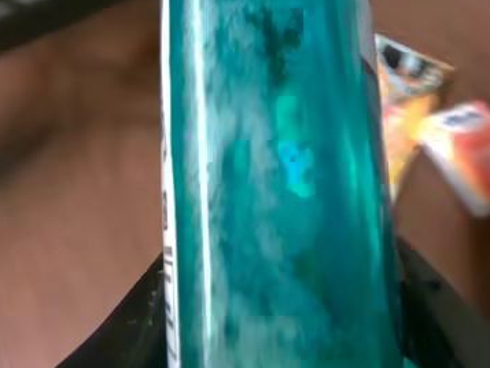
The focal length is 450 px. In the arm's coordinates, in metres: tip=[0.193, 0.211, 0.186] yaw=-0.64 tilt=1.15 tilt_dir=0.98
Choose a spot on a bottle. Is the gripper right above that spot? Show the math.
Bottle: pixel (272, 124)
Where the gripper would land: (273, 285)
Error right in the picture: about 0.004 m
Error up in the picture: about 0.007 m
Picture right, in the arm's axes = (cos(yaw), sin(yaw)) = (cos(-0.64), sin(-0.64)) = (0.802, -0.597)
Picture up, in the arm's axes = (-sin(yaw), cos(yaw)) = (0.597, 0.802)
Move = error right * picture right + error up * picture up = 0.004 * (0.802, -0.597) + 0.007 * (0.597, 0.802) = (0.007, 0.003) m
Target = tip + move = (0.193, 0.211) + (0.007, 0.003) = (0.200, 0.214) m
Length of the move = sqrt(0.007^2 + 0.003^2) = 0.008 m
Lined up (within 0.02 m)? 0.008 < 0.02, so yes
